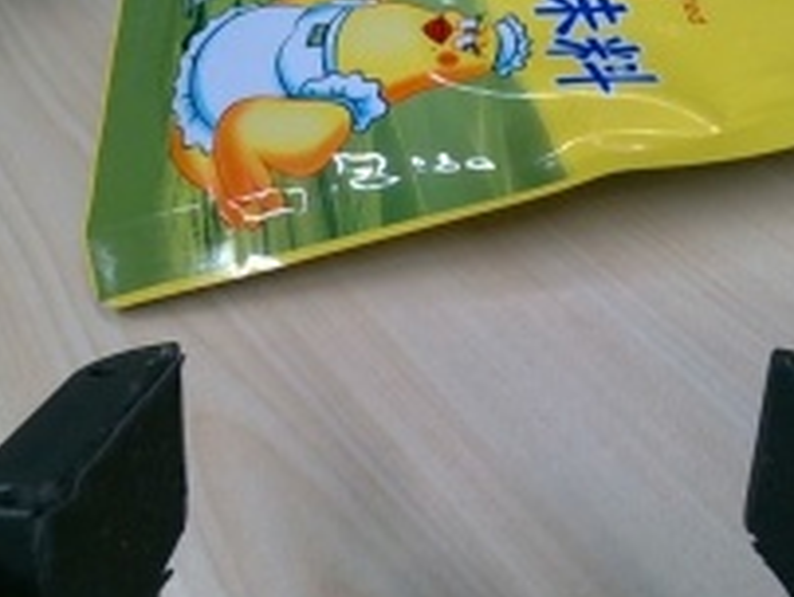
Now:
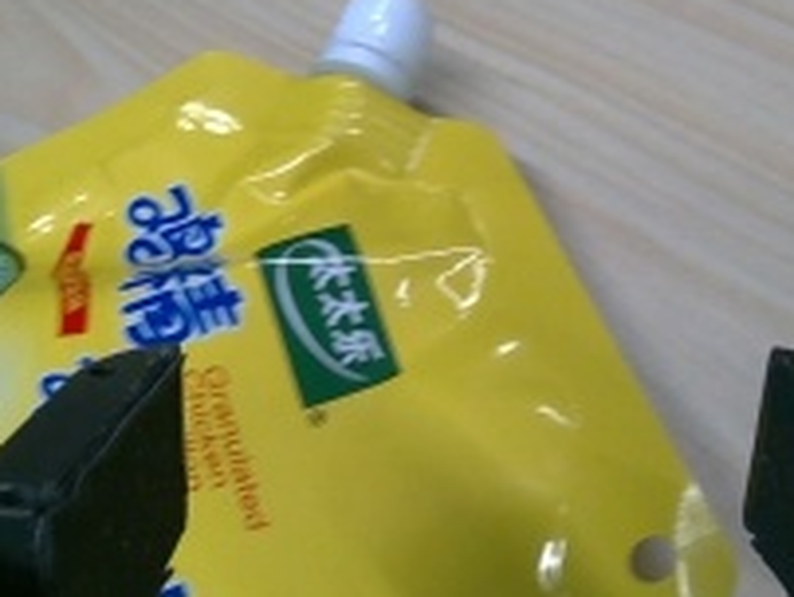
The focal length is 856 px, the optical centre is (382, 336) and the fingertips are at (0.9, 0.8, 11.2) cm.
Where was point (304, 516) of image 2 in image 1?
[738, 21]
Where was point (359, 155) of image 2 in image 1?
out of view
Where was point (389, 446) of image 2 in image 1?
out of view
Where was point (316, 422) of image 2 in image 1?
out of view
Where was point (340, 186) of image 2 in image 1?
out of view
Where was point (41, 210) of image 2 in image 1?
out of view
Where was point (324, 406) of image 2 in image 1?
out of view
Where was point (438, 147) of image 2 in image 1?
out of view
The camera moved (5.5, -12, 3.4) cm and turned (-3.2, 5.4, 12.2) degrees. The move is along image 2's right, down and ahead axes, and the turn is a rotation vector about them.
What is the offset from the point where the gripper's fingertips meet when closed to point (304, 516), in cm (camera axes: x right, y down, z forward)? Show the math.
Match in image 1: (738, 21)
Lens distortion: small
Without the rotation = (738, 21) rotated by (3.2, -5.4, -12.2) degrees = (577, -84)
Disparity in y = -84 - 516 = -600 px
Pixels from centre = -84 - 336 = -420 px
Depth = (focal length × move down - pixels from centre × move ahead) / disparity = (856 × (-12) - (-420) × 3.4) / (-600) = (-10272 - (-1428)) / (-600) = -8844 / (-600) = 14.7 cm
Right of the camera = (x - centre x) × depth / focal length = (304 - 382) × 14.7 / 856 = -1.3 cm
Down from the camera = (y - centre y) × depth / focal length = (516 - 336) × 14.7 / 856 = 3.1 cm
Offset = (right, down, depth) - fingertips = (-1.3, 3.1, 14.7) - (0.9, 0.8, 11.2) = (-2.2, 2.3, 3.5) cm
Is that point where the fingertips would close? no
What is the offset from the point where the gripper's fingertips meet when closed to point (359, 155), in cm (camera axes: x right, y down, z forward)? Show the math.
Match in image 1: out of view, so can't triangulate
Depth ≈ 17.1 cm
Right of the camera = (x - centre x) × depth / focal length = (359 - 382) × 17.1 / 856 = -0.5 cm
Down from the camera = (y - centre y) × depth / focal length = (155 - 336) × 17.1 / 856 = -3.6 cm
Offset = (right, down, depth) - fingertips = (-0.5, -3.6, 17.1) - (0.9, 0.8, 11.2) = (-1.4, -4.4, 5.9) cm
Is that point where the fingertips would close? no
